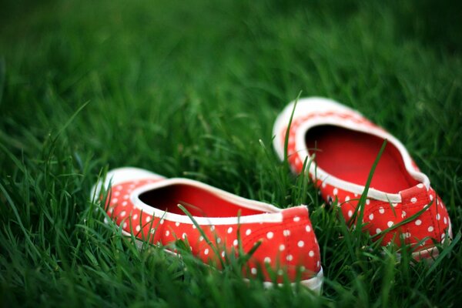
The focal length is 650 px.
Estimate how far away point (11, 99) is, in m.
0.809
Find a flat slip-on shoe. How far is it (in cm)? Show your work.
Pixel: (216, 225)
Opposite edges: (96, 185), (318, 257)
Apparent span = sqrt((318 - 96)**2 + (257 - 185)**2) = 233 px
Physical span ~ 20.5 cm
Depth = focal length * physical span / apparent span = 650 * 20.5 / 233 = 57.2 cm
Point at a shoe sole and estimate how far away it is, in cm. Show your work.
Pixel: (266, 284)
Opposite edges: (122, 233), (322, 287)
Apparent span = sqrt((322 - 122)**2 + (287 - 233)**2) = 207 px
Physical span ~ 17.1 cm
Depth = focal length * physical span / apparent span = 650 * 17.1 / 207 = 53.7 cm
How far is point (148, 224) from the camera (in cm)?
59.2
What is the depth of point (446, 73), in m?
0.807
